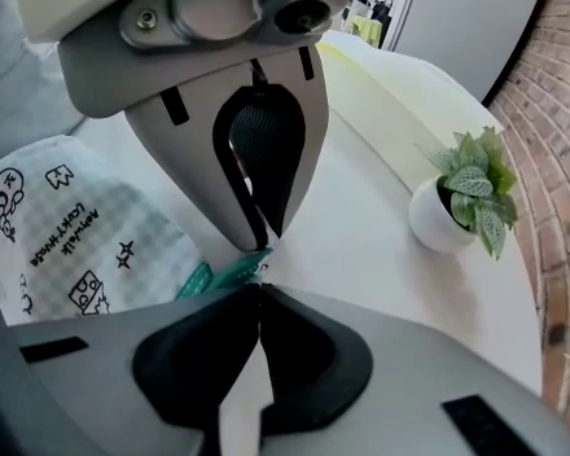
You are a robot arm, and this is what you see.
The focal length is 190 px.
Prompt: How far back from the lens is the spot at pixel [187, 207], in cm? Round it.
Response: roughly 13 centimeters

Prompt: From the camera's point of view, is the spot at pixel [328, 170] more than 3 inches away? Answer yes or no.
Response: yes

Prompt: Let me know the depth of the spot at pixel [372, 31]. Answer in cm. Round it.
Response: roughly 185 centimeters

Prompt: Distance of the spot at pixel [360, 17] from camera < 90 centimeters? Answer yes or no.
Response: no

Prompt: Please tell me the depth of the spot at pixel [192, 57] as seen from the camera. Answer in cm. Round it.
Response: roughly 6 centimeters

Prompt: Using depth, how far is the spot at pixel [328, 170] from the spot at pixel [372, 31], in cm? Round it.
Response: roughly 339 centimeters

